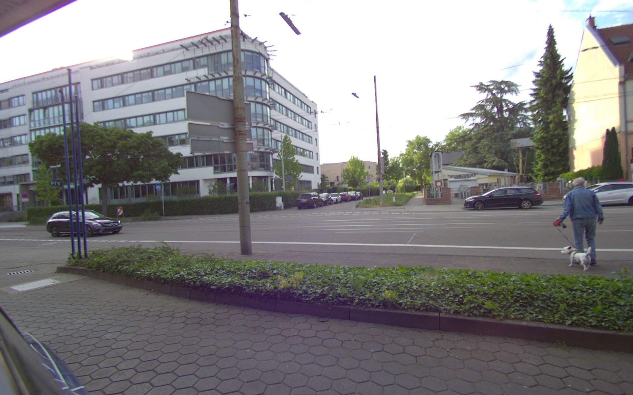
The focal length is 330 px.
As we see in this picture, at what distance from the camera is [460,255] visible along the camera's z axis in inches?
333

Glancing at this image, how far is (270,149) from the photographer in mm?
43689

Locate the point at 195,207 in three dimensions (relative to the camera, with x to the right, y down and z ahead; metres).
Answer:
(-11.66, 1.09, 33.14)

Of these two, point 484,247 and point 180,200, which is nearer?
point 484,247

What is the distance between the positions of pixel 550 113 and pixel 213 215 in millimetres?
39063

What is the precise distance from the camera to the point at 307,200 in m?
33.5

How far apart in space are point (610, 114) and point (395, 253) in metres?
31.0

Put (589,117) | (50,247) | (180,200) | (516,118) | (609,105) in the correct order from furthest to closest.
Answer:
(516,118), (180,200), (589,117), (609,105), (50,247)

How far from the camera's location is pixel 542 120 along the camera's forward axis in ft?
129

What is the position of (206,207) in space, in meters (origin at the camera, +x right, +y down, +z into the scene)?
(-10.44, 1.06, 32.76)

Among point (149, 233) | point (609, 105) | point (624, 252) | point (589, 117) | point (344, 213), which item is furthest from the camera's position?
point (589, 117)

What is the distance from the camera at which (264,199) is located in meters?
33.0

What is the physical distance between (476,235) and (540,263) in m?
4.64

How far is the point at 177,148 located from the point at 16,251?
30834 millimetres

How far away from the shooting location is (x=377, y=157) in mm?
30565

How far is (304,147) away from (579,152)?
43060 millimetres

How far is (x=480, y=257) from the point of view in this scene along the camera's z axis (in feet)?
25.0

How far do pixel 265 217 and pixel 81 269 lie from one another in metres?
19.8

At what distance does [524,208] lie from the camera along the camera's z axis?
22183 mm

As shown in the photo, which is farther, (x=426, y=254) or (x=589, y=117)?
(x=589, y=117)

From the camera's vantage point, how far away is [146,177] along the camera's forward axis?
3013cm

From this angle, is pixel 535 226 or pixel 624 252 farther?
pixel 535 226

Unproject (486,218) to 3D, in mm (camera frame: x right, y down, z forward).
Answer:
(8626, 1075, 16183)
